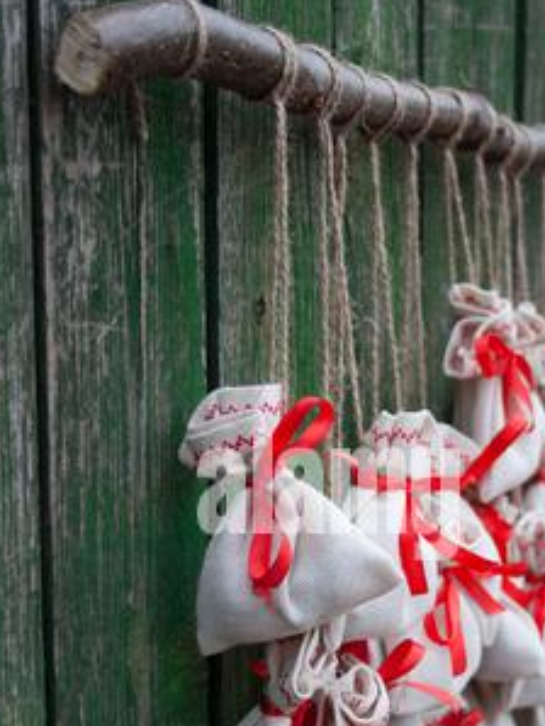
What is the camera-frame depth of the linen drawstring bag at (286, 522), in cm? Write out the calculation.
Edges: (278, 384), (278, 641)
Real size parallel to the image plane ≈ 15.1 cm
Size in the image = 641 - 384 = 257 px
Focal length ≈ 1360 px
Depth = focal length * real size / size in the image = 1360 * 15.1 / 257 = 79.9 cm
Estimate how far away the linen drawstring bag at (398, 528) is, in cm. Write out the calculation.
Edges: (417, 411), (375, 633)
Real size parallel to the image plane ≈ 14.8 cm
Size in the image = sqrt((417 - 375)^2 + (633 - 411)^2) = 226 px
Depth = focal length * real size / size in the image = 1360 * 14.8 / 226 = 89.1 cm
